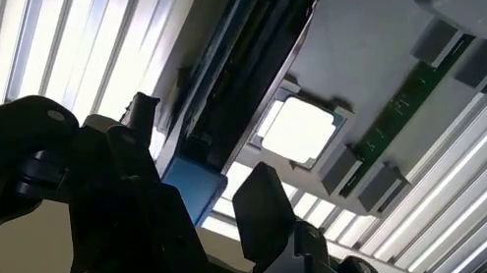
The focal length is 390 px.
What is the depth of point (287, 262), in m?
0.11
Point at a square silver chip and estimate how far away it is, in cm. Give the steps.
Pixel: (299, 129)
Opposite edges: (286, 158), (313, 105)
Apparent size = √((313 - 286)² + (158 - 105)²) = 59 px
Real size ≈ 4.2 cm
Depth = focal length × real size / apparent size = 390 × 4.2 / 59 = 27.8 cm
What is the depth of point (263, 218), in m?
0.14
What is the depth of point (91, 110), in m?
0.30
